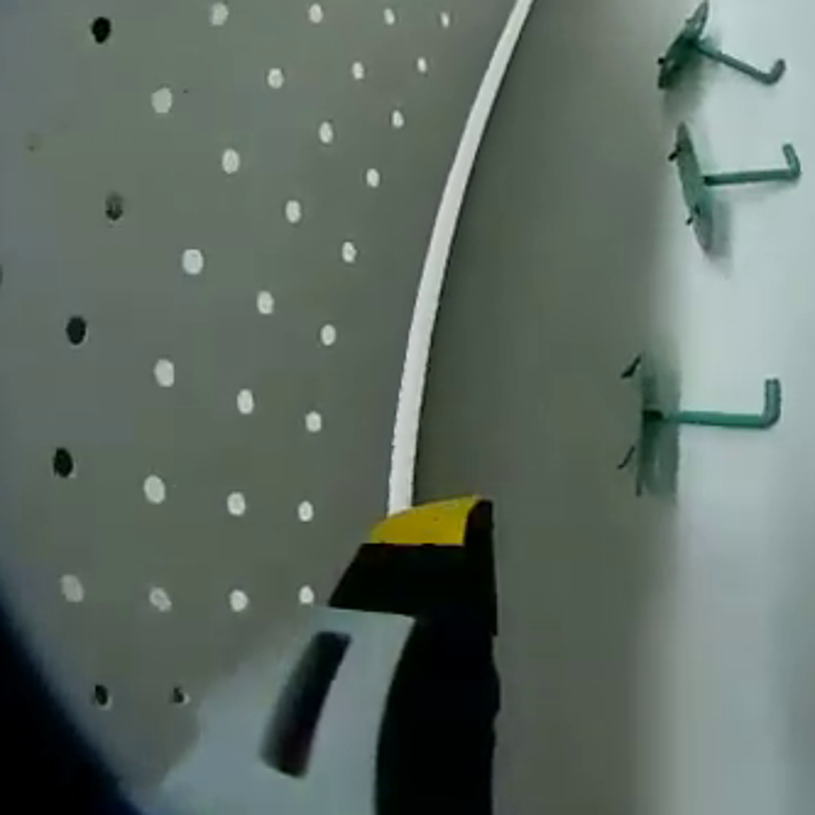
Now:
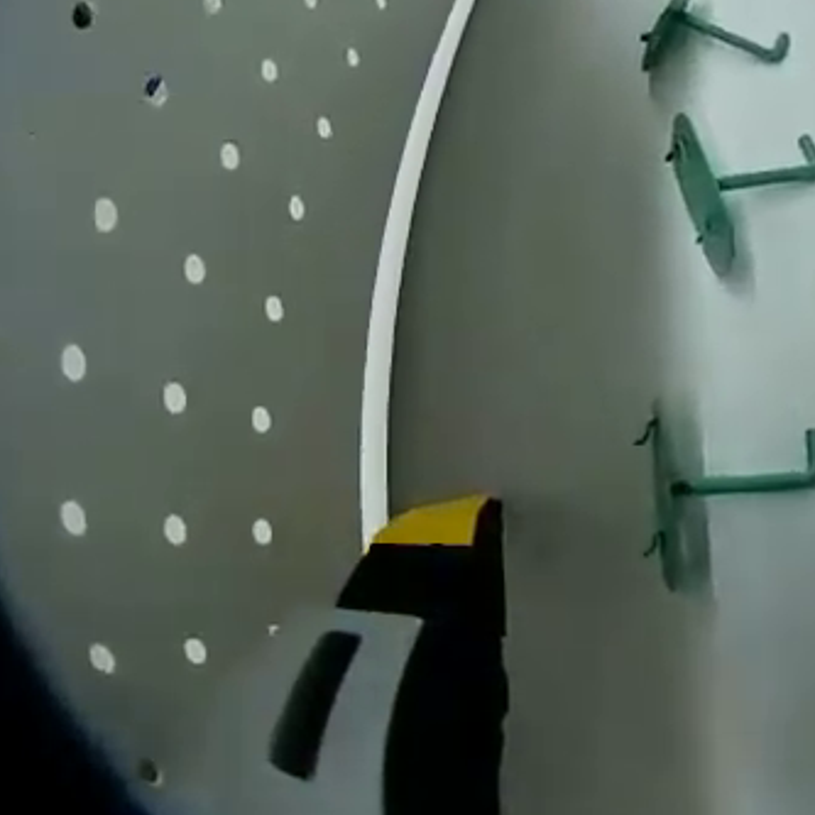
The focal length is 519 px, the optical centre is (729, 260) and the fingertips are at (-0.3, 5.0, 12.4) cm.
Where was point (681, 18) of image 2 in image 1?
[694, 45]
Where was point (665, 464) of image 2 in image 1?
[645, 396]
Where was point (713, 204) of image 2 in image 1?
[700, 195]
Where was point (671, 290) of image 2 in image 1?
[664, 263]
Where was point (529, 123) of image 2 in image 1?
[561, 128]
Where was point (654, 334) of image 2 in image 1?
[648, 295]
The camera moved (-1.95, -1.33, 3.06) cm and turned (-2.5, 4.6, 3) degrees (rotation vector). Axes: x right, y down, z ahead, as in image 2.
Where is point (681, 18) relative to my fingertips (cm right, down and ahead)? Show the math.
Same point in image 1: (694, 45)
Lens distortion: significant, but it mostly cancels in the depth
With the camera's turn undone = (694, 45) rotated by (2.5, -4.6, -3) degrees = (639, 19)
Shift in x = 639 − 681 = -42 px
Pixels from centre = 639 − 729 = -90 px
Depth = (focal length × move right − pixels from centre × move ahead) / shift = (519 × (-1.95) − (-90) × 3.06) / (-42) = (-1012.05 − (-275.4)) / (-42) = -736.65 / (-42) = 17.5 cm
Right of the camera ≈ -1.8 cm
Down from the camera ≈ -8.9 cm
Offset = (right, down, depth) − fingertips = (-1.8, -8.9, 17.5) − (-0.3, 5.0, 12.4) = (-1.5, -13.9, 5.1) cm
Between the fingers? no
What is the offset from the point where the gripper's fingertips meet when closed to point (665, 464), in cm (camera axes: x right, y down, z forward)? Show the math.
Same point in image 1: (645, 396)
Lens distortion: too large to triangulate
Depth ≈ 12.2 cm
Right of the camera ≈ -1.6 cm
Down from the camera ≈ 5.1 cm
Offset = (right, down, depth) − fingertips = (-1.6, 5.1, 12.2) − (-0.3, 5.0, 12.4) = (-1.3, 0.1, -0.2) cm
Between the fingers? yes
